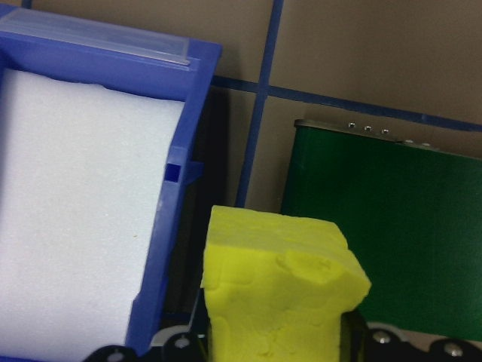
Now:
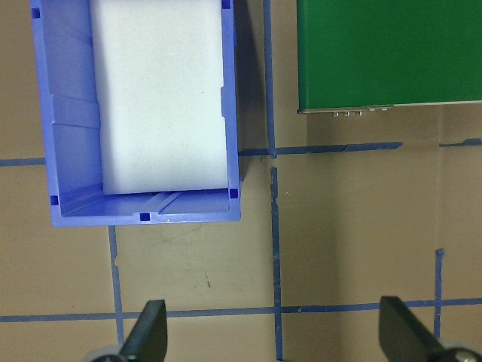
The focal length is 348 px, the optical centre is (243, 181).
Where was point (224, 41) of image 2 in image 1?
[158, 228]
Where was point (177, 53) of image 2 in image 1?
[111, 175]
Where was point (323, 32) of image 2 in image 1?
[319, 208]
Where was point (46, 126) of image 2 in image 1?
out of view
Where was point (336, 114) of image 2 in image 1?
hidden
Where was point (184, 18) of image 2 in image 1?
[133, 130]
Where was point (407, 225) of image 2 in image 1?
out of view
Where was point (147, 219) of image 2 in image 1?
out of view
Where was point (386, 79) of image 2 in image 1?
[394, 292]
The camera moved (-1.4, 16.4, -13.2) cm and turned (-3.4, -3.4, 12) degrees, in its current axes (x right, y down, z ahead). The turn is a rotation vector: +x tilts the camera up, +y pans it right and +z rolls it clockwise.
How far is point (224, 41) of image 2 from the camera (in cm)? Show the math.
Match in image 1: (158, 228)
Lens distortion: small
Corrected for the turn = (158, 228) rotated by (3.4, 3.4, -12) degrees = (189, 221)
Disparity in y = 221 - 41 = 180 px
Pixels from centre = 221 - 181 = 40 px
Depth = (focal length · move down - pixels from centre · move ahead) / disparity = (348 · 16.4 - 40 · (-13.2)) / 180 = (5707.2 - (-528)) / 180 = 6235.2 / 180 = 34.6 cm
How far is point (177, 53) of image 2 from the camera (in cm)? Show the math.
Match in image 1: (111, 175)
Lens distortion: small
Corrected for the turn = (111, 175) rotated by (3.4, 3.4, -12) degrees = (133, 180)
Disparity in y = 180 - 53 = 127 px
Pixels from centre = 180 - 181 = -1 px
Depth = (focal length · move down - pixels from centre · move ahead) / disparity = (348 · 16.4 - (-1) · (-13.2)) / 127 = (5707.2 - 13.2) / 127 = 5694 / 127 = 44.8 cm
